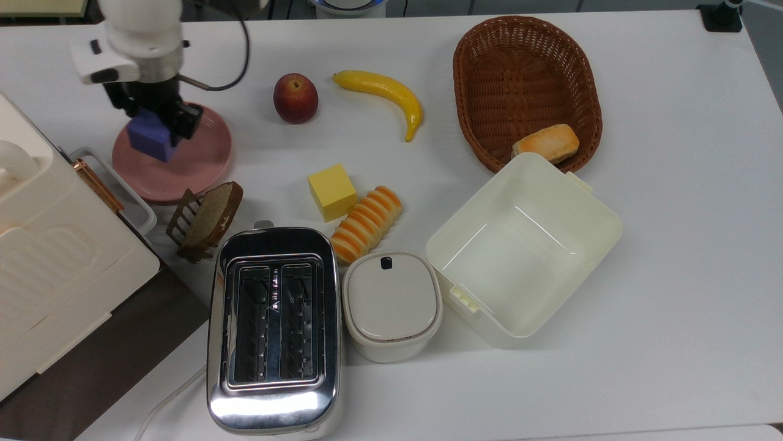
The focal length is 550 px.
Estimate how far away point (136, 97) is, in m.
0.721
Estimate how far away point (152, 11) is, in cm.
58.8
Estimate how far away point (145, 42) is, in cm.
62.7
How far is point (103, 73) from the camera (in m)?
0.650
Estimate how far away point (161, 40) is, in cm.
63.5
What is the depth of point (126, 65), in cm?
64.9
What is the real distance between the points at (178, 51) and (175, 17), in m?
0.060
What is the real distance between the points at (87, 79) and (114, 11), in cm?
10.6
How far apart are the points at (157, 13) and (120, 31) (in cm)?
5.5
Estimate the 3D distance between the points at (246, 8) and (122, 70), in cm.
16.6
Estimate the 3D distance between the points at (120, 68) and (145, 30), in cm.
7.3
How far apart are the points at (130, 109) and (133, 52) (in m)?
0.173
